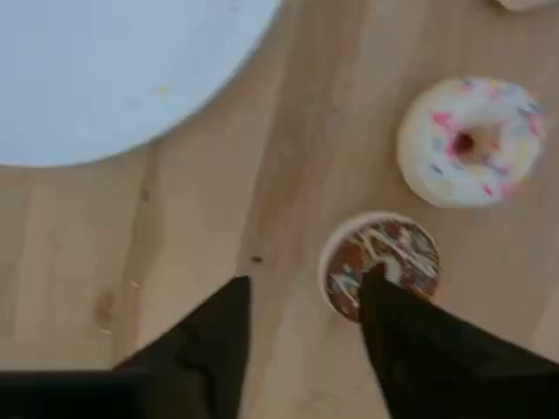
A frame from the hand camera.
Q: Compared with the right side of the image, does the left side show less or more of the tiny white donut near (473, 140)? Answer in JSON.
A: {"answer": "less"}
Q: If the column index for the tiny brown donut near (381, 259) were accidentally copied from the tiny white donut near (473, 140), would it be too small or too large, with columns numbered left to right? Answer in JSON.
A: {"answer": "too large"}
